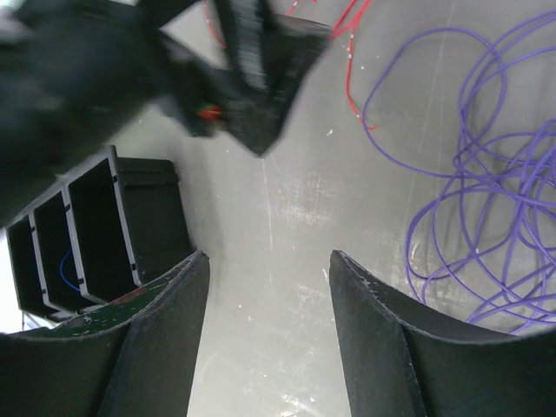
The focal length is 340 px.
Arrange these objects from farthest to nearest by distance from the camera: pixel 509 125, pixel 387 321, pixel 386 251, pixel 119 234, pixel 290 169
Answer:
pixel 119 234
pixel 290 169
pixel 386 251
pixel 509 125
pixel 387 321

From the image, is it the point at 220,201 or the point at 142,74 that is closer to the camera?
the point at 142,74

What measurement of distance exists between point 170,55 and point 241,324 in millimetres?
286

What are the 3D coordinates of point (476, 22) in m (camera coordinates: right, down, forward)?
(0.127, -0.121, 0.216)

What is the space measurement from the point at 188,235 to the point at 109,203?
129mm

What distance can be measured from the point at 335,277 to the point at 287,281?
187 millimetres

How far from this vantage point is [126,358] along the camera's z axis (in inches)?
2.55

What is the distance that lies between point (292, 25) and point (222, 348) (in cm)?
33.5

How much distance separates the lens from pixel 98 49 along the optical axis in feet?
0.408

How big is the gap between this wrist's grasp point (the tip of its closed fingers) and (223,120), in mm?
76

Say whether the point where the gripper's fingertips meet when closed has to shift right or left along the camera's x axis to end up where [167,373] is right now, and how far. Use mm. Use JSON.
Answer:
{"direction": "left", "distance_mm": 26}

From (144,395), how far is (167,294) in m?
0.026

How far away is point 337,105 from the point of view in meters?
0.276

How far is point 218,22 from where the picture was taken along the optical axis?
121 millimetres

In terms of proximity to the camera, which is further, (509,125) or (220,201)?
(220,201)

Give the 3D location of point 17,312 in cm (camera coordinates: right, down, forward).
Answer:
(-57.5, 22.3, 74.3)

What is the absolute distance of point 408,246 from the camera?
25.0 centimetres

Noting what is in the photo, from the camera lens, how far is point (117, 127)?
0.146m

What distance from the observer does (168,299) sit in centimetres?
9.1

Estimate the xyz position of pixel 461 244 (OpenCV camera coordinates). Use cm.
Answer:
(12.5, 2.3, 22.9)

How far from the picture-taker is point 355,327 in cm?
10.3

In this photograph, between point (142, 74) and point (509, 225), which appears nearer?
point (142, 74)

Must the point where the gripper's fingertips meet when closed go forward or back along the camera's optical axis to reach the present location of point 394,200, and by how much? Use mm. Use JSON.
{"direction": "forward", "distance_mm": 105}

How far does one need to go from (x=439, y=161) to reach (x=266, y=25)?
167 mm

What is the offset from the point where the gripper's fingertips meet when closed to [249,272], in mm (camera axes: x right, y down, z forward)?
(-25, 41, 194)

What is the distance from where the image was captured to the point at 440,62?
230mm

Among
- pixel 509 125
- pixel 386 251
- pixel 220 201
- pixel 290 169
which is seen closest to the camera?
pixel 509 125
